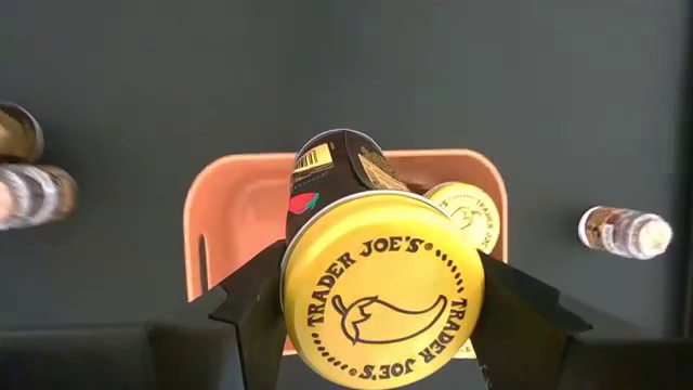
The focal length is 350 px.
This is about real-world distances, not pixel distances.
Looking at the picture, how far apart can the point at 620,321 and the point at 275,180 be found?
0.250 m

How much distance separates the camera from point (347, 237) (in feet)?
0.238

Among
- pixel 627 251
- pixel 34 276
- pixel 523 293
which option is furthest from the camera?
pixel 627 251

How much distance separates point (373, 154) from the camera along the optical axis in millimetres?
142

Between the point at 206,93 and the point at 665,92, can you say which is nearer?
the point at 206,93

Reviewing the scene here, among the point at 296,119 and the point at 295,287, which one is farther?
the point at 296,119

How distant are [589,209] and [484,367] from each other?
0.322 m

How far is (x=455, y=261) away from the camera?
78 millimetres

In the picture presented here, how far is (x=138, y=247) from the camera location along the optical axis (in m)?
0.277

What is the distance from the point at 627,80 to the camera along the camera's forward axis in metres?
0.332

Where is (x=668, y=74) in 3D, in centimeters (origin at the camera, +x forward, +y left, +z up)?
(33.8, -31.1, 11.8)

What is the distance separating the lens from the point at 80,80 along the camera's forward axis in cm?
26.3

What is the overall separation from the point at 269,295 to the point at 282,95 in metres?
0.240

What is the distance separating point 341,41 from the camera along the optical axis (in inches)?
11.39

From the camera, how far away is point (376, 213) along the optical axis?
7.3cm

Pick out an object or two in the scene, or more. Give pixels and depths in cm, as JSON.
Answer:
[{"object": "yellow-lidded jar", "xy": [381, 284], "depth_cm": 7.7}]

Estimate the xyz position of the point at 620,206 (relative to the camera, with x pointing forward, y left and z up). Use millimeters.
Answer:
(341, -268, -10)

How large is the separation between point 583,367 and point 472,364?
1.027 ft
